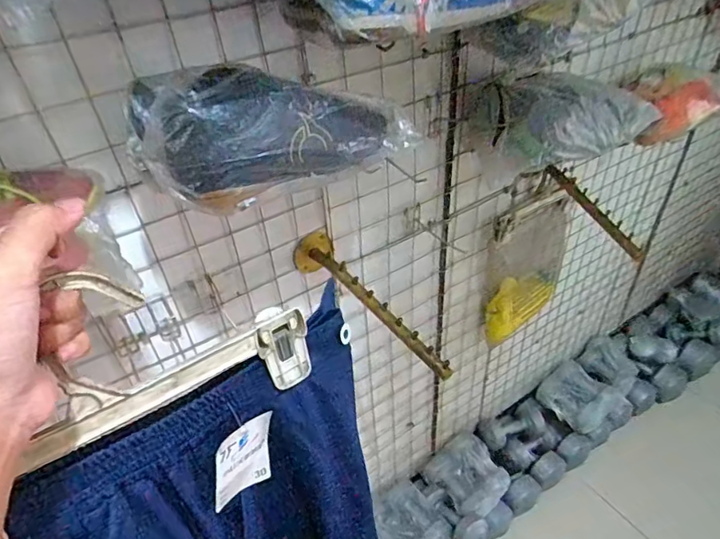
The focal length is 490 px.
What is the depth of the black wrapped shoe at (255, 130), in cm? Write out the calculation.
Opposite edges: (134, 163), (407, 118)
True size across the line of sight ≈ 27.0 cm
Apparent size = √((407 - 134)² + (163 - 118)²) = 277 px
Distance from the camera = focal length · true size / apparent size = 490 · 27.0 / 277 = 47.8 cm
